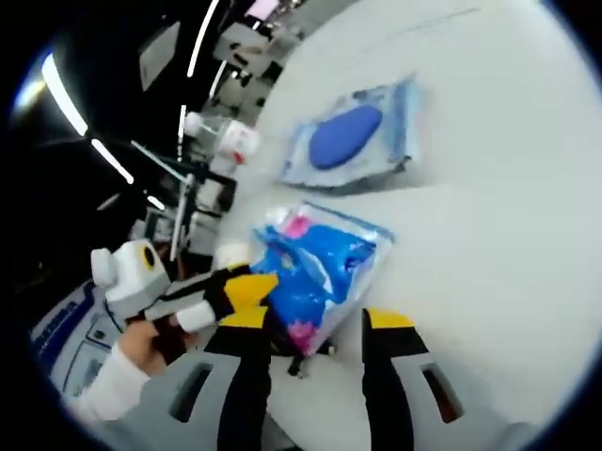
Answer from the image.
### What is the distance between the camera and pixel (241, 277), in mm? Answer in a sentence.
The camera sees pixel (241, 277) at a depth of 170 millimetres.

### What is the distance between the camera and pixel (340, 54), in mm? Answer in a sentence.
The camera sees pixel (340, 54) at a depth of 299 millimetres.

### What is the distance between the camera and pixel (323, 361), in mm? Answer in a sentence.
The camera sees pixel (323, 361) at a depth of 143 millimetres.

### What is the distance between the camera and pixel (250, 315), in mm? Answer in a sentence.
The camera sees pixel (250, 315) at a depth of 95 millimetres.

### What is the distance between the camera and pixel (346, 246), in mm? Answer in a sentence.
The camera sees pixel (346, 246) at a depth of 144 millimetres.

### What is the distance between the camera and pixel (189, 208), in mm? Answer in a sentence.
The camera sees pixel (189, 208) at a depth of 551 millimetres.

